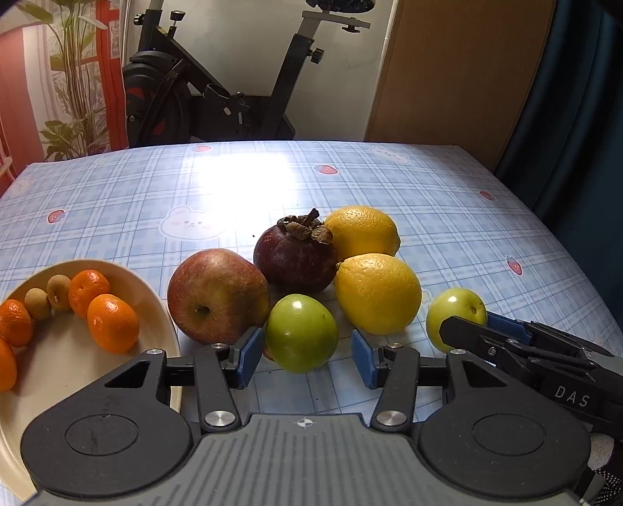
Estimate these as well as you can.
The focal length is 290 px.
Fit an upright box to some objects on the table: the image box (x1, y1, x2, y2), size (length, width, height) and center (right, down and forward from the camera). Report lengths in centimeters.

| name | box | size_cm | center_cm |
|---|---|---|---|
| yellow lemon | [335, 253, 422, 334] | [6.0, 3.8, 5.3] | [4.3, 3.5, 19.8] |

